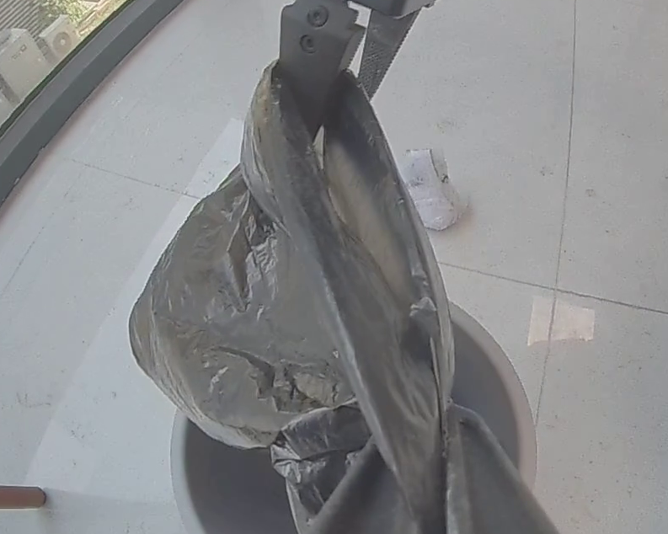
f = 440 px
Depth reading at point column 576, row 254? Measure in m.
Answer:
0.54m.
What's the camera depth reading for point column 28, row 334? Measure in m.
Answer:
0.61m.
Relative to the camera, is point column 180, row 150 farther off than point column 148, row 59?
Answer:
No.
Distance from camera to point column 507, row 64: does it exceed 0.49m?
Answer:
Yes.
